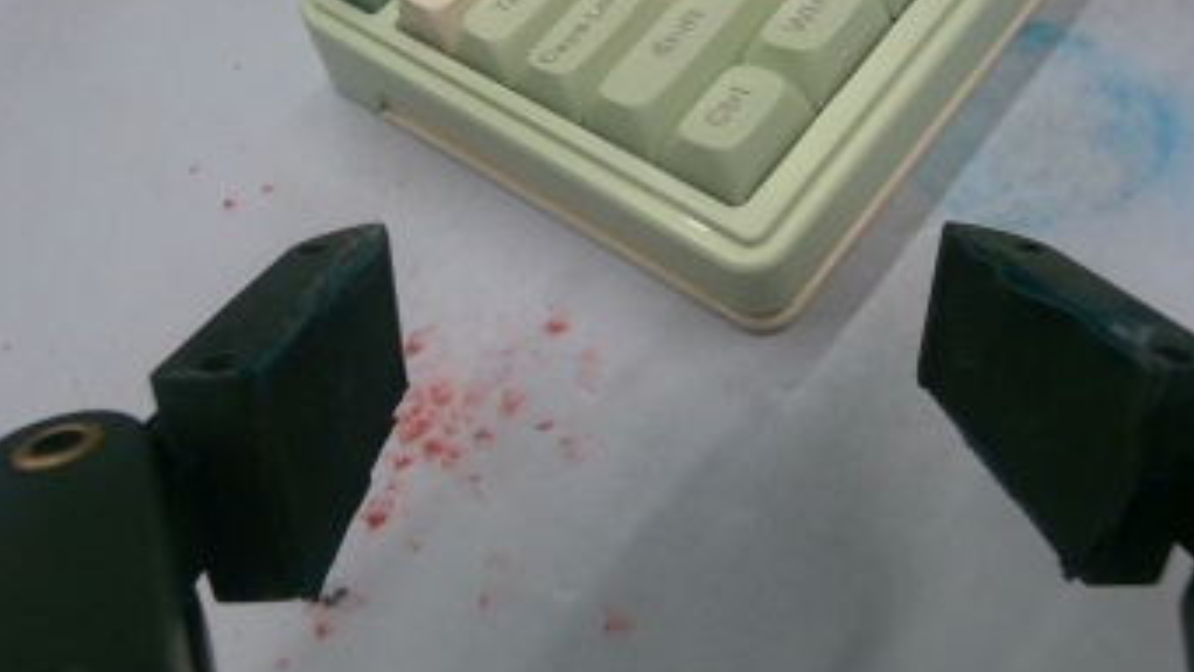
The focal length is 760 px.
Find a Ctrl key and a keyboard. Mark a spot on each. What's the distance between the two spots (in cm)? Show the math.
Ctrl key: at (730, 141), depth ≈ 12.4 cm
Keyboard: at (698, 68), depth ≈ 13.4 cm
Difference across the image ≈ 1.6 cm
Depth difference = 13.4 − 12.4 = 1.0 cm
Distance = √(difference across the image² + depth difference²) = √(1.6² + 1.0²) = 1.9 cm
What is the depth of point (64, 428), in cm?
7.3
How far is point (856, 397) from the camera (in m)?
0.128
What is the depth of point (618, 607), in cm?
12.4
